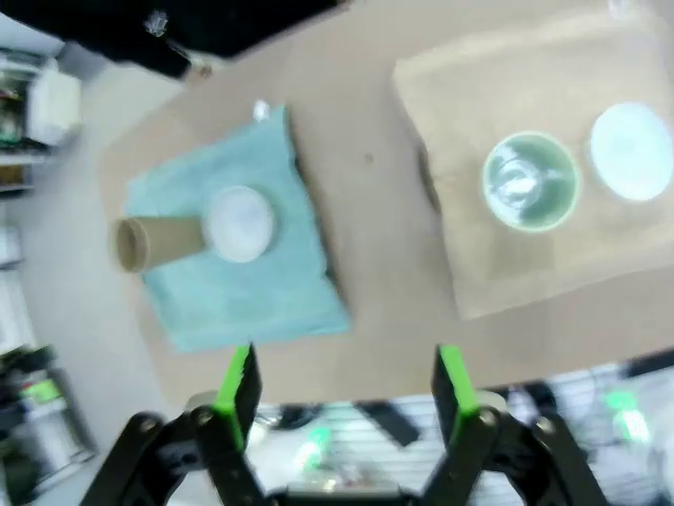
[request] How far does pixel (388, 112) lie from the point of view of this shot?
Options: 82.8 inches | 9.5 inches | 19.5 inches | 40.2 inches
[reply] 19.5 inches
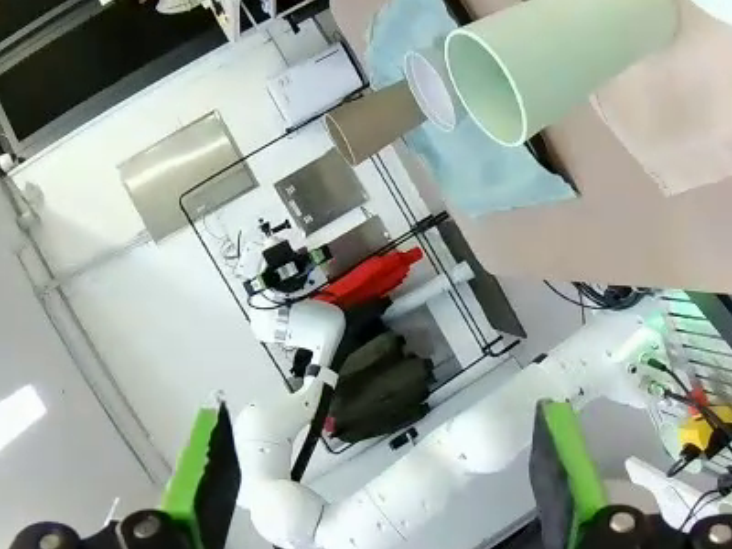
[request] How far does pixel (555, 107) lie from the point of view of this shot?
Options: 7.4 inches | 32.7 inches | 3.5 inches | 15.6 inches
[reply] 15.6 inches
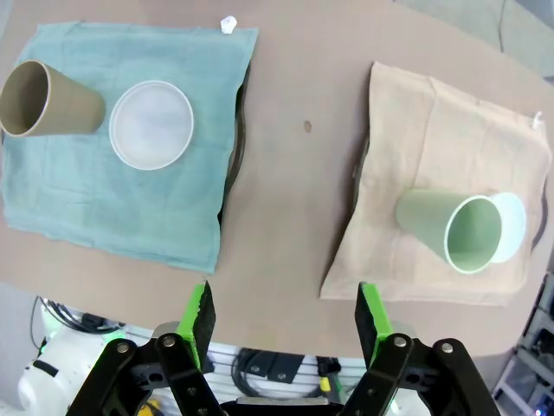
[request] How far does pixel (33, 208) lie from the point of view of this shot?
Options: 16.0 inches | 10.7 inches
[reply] 16.0 inches
